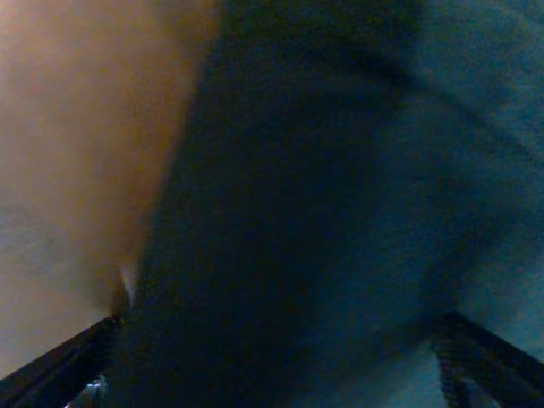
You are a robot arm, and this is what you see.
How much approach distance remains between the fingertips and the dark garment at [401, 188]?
27 millimeters
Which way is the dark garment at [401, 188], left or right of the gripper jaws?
right
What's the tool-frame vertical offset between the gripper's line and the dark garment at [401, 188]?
up by 29 millimeters
